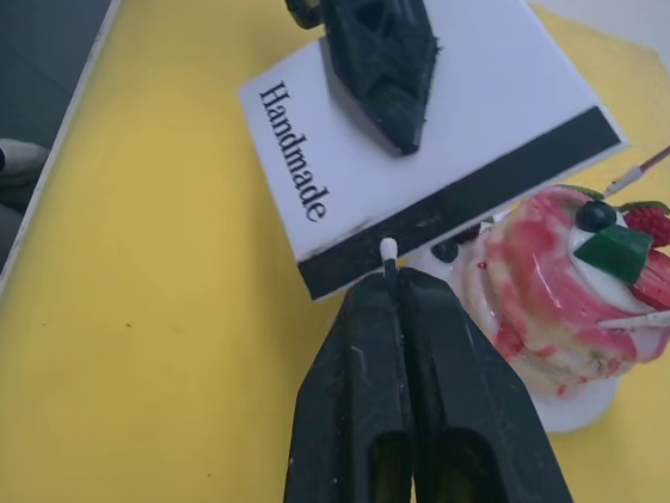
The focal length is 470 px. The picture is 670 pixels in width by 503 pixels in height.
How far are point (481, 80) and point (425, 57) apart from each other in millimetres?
16

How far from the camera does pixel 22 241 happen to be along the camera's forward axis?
0.195 metres

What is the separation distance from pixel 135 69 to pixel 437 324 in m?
0.249

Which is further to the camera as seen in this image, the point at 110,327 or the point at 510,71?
the point at 110,327

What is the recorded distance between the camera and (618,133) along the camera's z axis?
107 mm

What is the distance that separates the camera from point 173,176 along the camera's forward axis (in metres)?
0.227

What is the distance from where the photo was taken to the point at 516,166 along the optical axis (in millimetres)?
113

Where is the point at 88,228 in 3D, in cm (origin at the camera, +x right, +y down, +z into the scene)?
(-10.6, -1.0, 20.3)

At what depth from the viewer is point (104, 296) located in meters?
0.191

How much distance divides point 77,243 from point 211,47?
15.0 centimetres

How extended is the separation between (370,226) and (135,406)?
117 millimetres

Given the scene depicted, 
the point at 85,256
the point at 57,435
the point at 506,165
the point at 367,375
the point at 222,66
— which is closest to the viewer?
the point at 367,375

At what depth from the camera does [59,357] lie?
0.578 ft

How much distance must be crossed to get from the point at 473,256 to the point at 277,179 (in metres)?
0.118

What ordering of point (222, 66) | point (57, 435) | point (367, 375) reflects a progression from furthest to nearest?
point (222, 66), point (57, 435), point (367, 375)

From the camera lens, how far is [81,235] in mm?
201

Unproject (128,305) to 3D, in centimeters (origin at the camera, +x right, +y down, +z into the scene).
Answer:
(-8.4, 2.2, 19.2)

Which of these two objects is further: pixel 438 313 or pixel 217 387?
pixel 217 387

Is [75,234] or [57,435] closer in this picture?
[57,435]

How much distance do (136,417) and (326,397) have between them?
0.136 metres

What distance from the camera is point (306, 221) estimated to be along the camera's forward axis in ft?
0.429

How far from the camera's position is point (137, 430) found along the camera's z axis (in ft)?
0.564

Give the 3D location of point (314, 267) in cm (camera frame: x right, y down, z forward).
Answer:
(-0.5, 0.4, 12.7)
